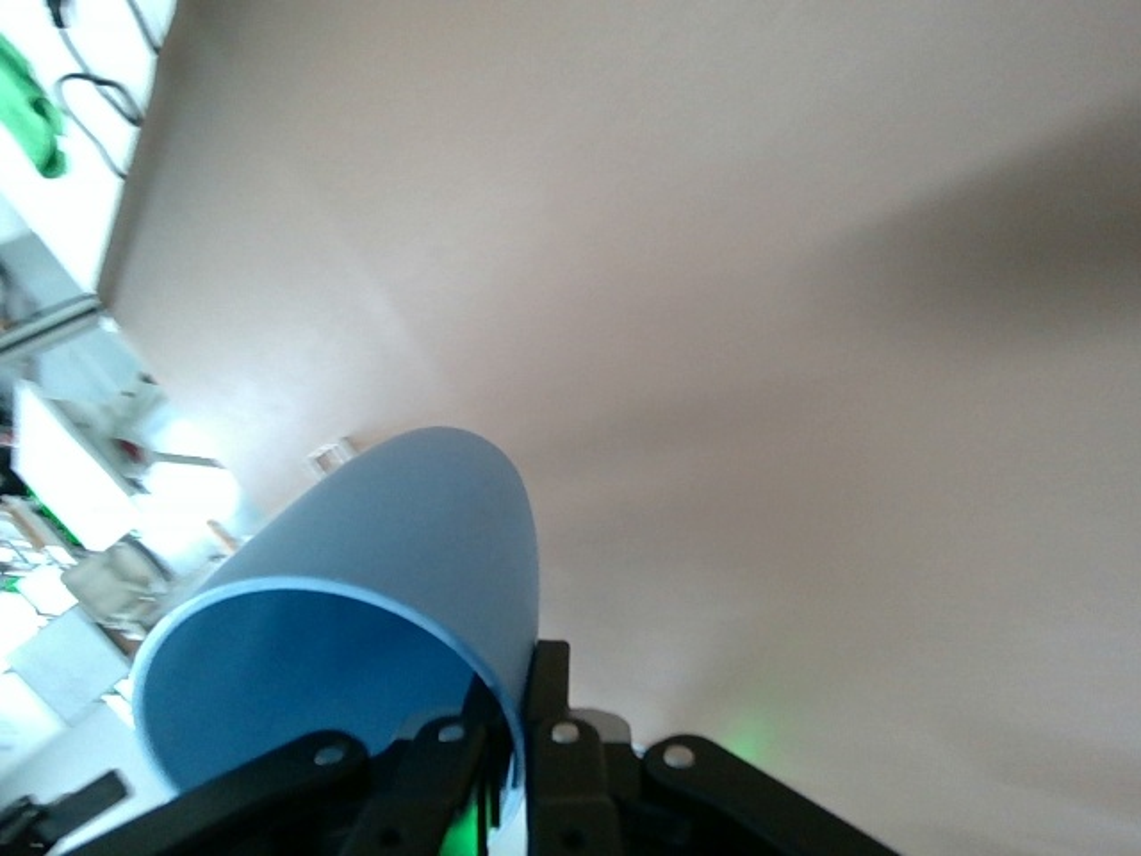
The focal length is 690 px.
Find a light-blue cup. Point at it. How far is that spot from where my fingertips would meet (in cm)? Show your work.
Where the fingertips would meet: at (529, 682), depth ~ 16.4 cm
Light-blue cup: at (385, 589), depth ~ 11.5 cm
Ahead = object depth - fingertip depth = 11.5 - 16.4 = -4.9 cm
Right of the fingertips ~ -2.1 cm
Down from the fingertips ~ -3.3 cm
Straight-line distance = sqrt(ahead**2 + right**2 + down**2) = sqrt((-4.9)**2 + (-2.1)**2 + (-3.3)**2) = 6.3 cm
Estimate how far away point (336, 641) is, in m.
0.193
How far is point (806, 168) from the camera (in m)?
0.360
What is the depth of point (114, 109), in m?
0.753
